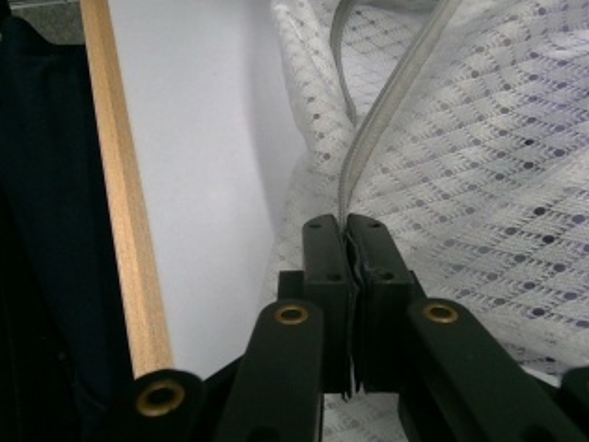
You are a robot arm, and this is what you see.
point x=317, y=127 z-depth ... 14.9 cm
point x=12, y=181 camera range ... 20.4 cm
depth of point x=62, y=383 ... 18.0 cm
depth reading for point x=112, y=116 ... 16.2 cm
